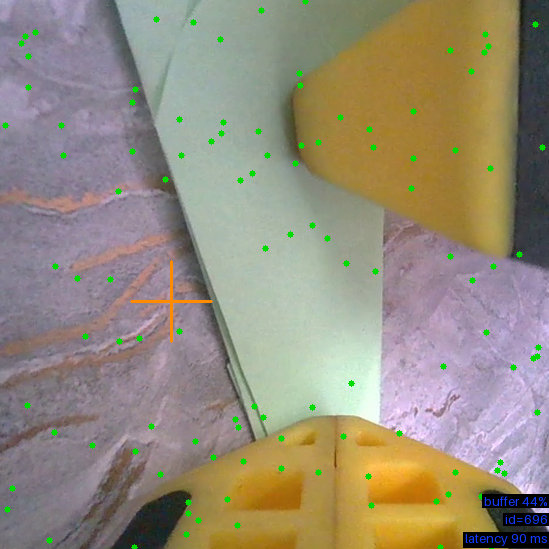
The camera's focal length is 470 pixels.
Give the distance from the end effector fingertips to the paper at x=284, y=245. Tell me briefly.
Around 4.1 cm, I'd say.
